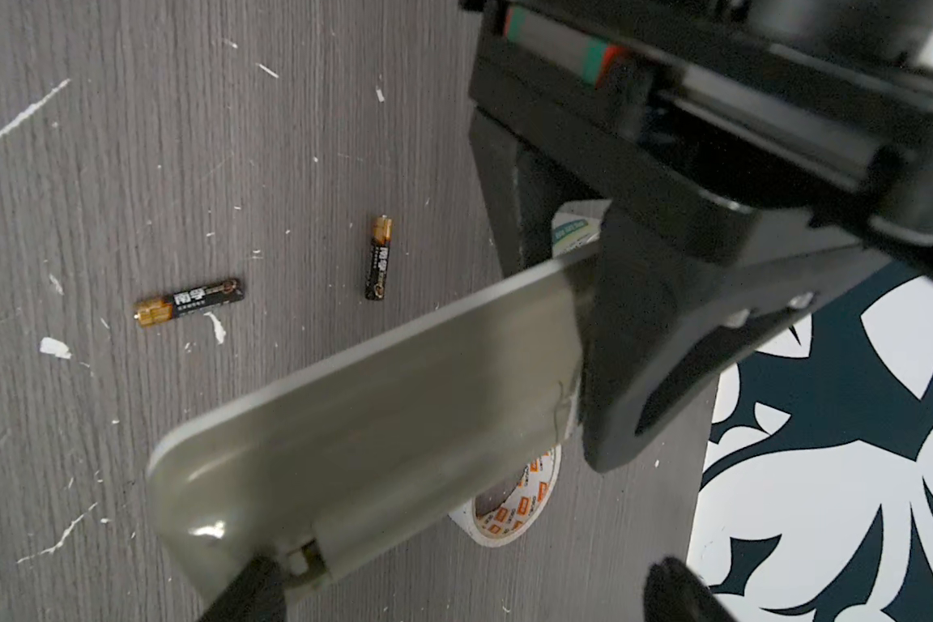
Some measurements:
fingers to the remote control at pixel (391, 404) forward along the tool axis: 0.018 metres.
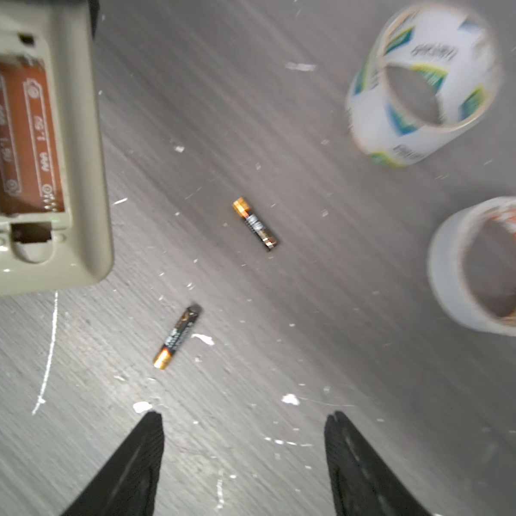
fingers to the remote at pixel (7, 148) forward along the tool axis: 0.039 metres.
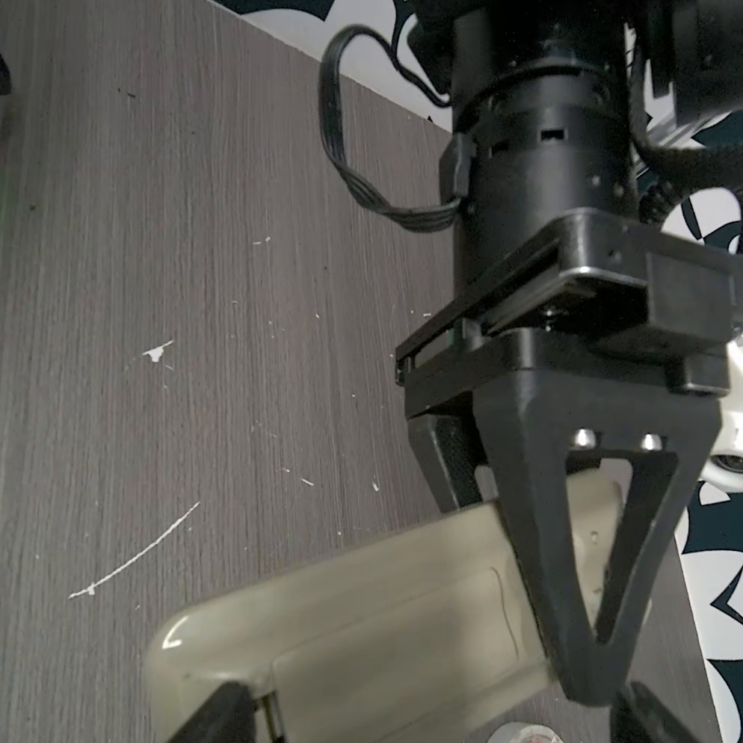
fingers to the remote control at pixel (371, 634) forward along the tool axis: 0.017 metres.
